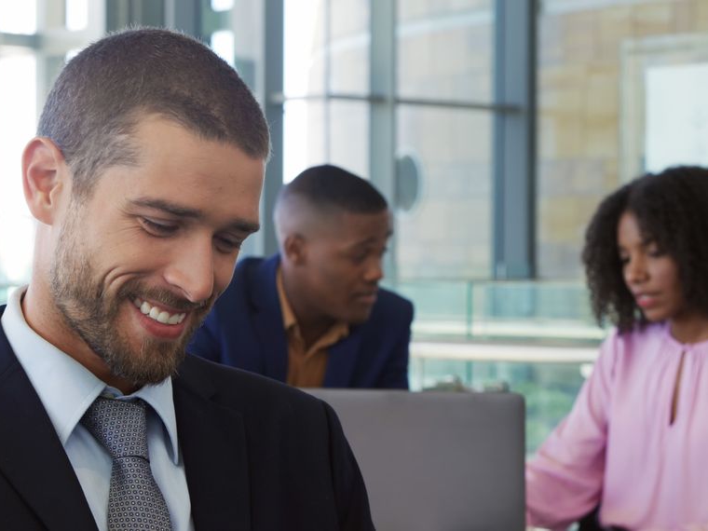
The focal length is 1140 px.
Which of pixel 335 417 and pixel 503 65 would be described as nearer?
pixel 335 417

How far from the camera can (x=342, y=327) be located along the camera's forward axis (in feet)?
8.82

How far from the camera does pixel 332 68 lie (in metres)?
7.97

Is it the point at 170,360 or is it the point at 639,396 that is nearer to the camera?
the point at 170,360

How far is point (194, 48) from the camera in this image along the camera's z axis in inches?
39.9

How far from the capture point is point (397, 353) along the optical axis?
105 inches

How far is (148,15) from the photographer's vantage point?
5891 mm

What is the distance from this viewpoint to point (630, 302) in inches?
101

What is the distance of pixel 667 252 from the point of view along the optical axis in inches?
96.9

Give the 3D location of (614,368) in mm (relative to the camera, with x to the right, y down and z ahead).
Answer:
(559, 221, 2437)

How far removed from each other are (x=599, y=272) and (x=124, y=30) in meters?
1.83

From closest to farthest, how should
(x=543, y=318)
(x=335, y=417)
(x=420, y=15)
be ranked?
(x=335, y=417), (x=543, y=318), (x=420, y=15)

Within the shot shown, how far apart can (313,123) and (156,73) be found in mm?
6739

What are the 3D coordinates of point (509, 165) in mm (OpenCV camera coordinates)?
(1273, -822, 9348)

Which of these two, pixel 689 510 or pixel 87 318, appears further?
pixel 689 510

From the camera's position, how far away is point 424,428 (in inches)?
59.3

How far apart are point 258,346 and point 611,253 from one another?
33.8 inches

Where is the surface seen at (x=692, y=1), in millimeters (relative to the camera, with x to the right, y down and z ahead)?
(2568, -2004, 8596)

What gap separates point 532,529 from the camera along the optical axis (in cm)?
200

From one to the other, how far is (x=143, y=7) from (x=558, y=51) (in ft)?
14.5

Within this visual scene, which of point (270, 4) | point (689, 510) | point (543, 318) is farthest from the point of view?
point (270, 4)

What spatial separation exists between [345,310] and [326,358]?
120mm

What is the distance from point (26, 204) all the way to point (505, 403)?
74 centimetres
